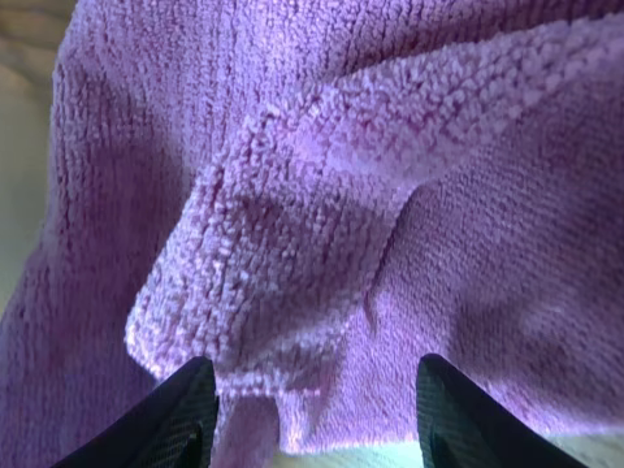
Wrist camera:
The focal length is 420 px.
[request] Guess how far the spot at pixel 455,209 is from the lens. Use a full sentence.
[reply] The camera's distance to the spot at pixel 455,209 comes out to 10.5 centimeters.
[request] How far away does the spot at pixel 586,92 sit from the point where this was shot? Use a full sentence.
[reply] From the viewpoint of this photo, the spot at pixel 586,92 is 8.2 centimeters away.
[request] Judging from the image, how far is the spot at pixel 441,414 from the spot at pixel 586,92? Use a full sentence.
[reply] Going straight from the spot at pixel 441,414 to the spot at pixel 586,92 covers 6.8 centimeters.
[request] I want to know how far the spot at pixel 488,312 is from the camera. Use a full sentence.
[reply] From the viewpoint of this photo, the spot at pixel 488,312 is 10.5 centimeters away.
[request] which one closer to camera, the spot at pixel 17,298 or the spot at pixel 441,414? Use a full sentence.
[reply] Looking at the spot at pixel 17,298 and the spot at pixel 441,414, what sits nearer the lens is the spot at pixel 441,414.
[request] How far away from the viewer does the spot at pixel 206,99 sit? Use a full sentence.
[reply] Along the camera's viewing axis, the spot at pixel 206,99 is 14.6 centimeters out.
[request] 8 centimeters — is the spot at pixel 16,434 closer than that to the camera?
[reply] No.
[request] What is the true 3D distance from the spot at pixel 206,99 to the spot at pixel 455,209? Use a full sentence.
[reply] Between the spot at pixel 206,99 and the spot at pixel 455,209, the distance is 9.3 centimeters.
